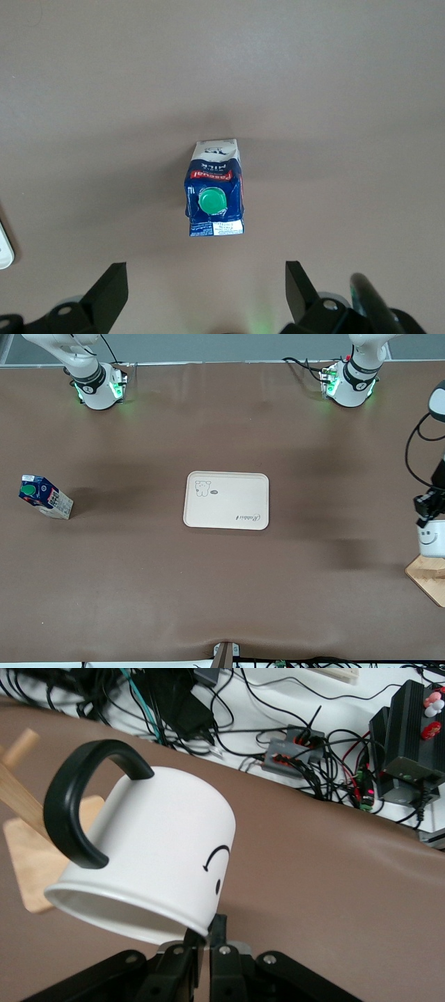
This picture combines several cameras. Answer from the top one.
* **deeper of the spot at 383,265 and the spot at 88,51:** The spot at 383,265
* **range the milk located at 214,198 to the spot at 291,167:** 25.1 cm
* **farther from lens, the milk located at 214,198 or the spot at 363,132:** The spot at 363,132
* **distance the spot at 173,193 to the spot at 383,265:** 48.9 cm
* **camera depth of the spot at 55,157:** 51.3 cm
* **depth at the spot at 173,193:** 53.8 cm
* **the spot at 146,250 depth from viewpoint:** 57.7 cm
* **camera-to-spot at 291,167 distance:** 52.2 cm
